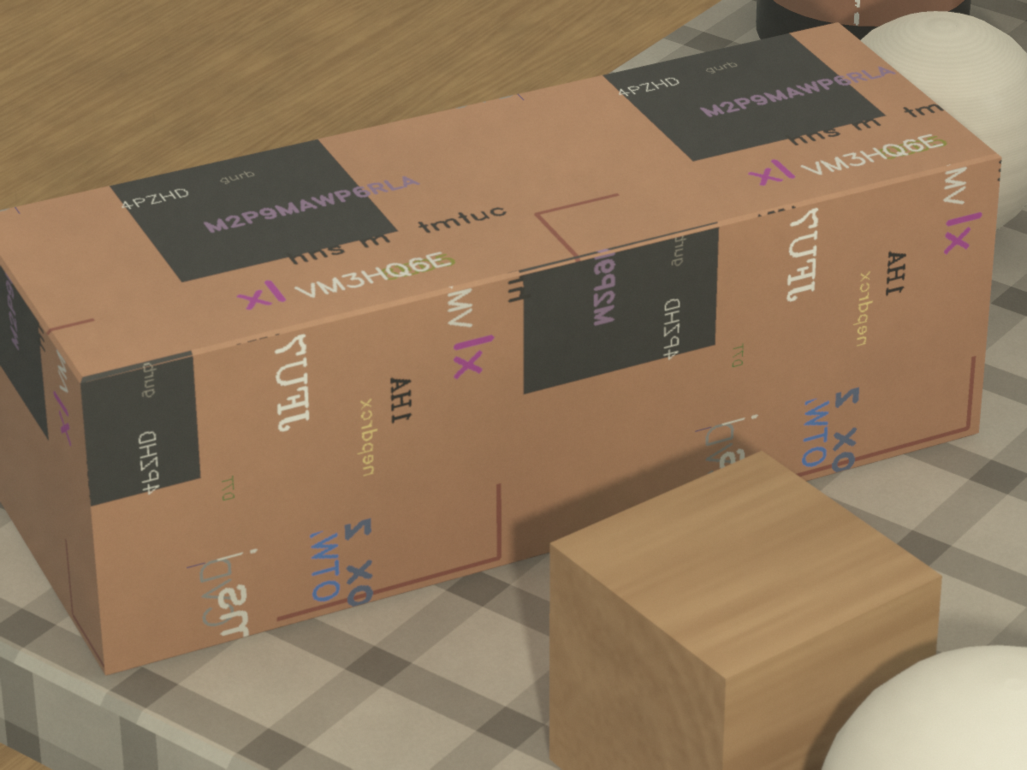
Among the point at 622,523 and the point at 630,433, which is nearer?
the point at 622,523

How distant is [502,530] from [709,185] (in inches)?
3.32

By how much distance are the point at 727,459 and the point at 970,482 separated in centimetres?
5.6

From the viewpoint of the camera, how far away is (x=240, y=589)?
0.702 meters

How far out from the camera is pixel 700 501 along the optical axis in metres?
0.659

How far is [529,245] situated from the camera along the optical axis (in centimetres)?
70.1

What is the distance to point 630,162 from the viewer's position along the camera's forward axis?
2.394 feet

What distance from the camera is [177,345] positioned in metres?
0.669

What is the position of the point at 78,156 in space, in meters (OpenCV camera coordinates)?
(-0.335, -0.176, 2.651)

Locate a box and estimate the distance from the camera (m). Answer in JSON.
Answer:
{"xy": [481, 334], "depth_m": 0.696}

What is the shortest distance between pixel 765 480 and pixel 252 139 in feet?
6.670

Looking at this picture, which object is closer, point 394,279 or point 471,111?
point 394,279

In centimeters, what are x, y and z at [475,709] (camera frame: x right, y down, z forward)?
(-0.8, 6.5, 68.9)

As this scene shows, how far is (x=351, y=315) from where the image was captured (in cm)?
67.9

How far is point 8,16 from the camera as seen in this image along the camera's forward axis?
2851 mm

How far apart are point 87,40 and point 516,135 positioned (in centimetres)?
211.6

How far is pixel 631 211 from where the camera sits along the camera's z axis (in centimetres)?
71.2

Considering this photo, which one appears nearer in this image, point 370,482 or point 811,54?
point 370,482
